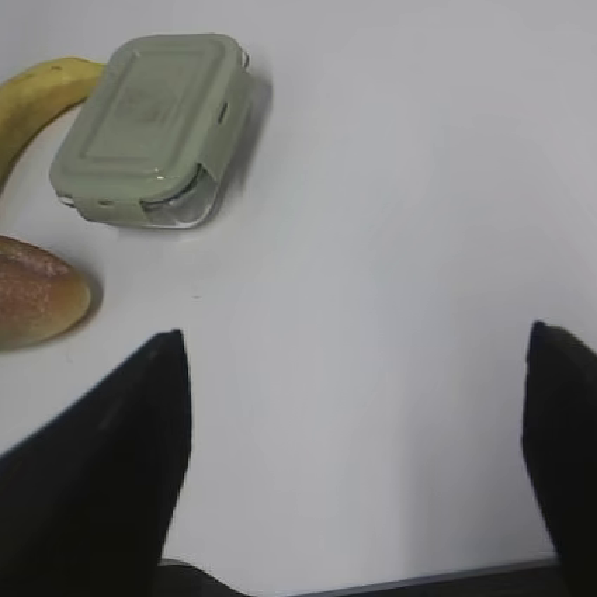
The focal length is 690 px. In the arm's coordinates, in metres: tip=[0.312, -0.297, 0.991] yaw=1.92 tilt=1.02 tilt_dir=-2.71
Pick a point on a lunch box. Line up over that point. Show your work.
Lunch box: at (151, 127)
Going straight down, the gripper lands at: (414, 570)
Gap right in the image ~ -0.143 m
Gap up in the image ~ 0.242 m
Image right, in the arm's axes = (cos(yaw), sin(yaw)) = (cos(1.92), sin(1.92)) = (-0.342, 0.940)
Image up, in the arm's axes = (-sin(yaw), cos(yaw)) = (-0.940, -0.342)
Move = gap right * image right + gap up * image up = -0.143 * (-0.342, 0.940) + 0.242 * (-0.940, -0.342) = (-0.179, -0.217) m
New position = tip + move = (0.312, -0.297) + (-0.179, -0.217) = (0.133, -0.514) m
Length of the move = sqrt((-0.179)**2 + (-0.217)**2) = 0.281 m
Lined up before moving (within 0.02 m)? 0.281 >= 0.02, so no
